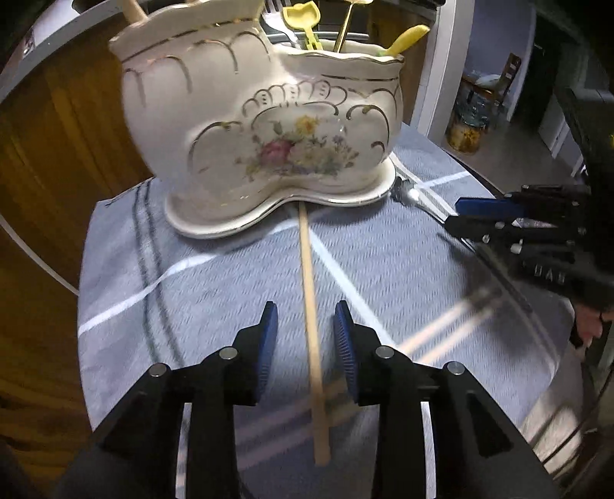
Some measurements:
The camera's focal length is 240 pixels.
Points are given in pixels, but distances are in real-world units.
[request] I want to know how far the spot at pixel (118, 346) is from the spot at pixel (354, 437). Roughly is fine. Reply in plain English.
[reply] Around 16 centimeters, point to point.
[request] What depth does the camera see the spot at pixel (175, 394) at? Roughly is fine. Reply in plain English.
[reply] Depth: 6 centimeters.
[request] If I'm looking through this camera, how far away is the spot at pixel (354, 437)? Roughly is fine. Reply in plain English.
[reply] Its depth is about 10 centimeters.
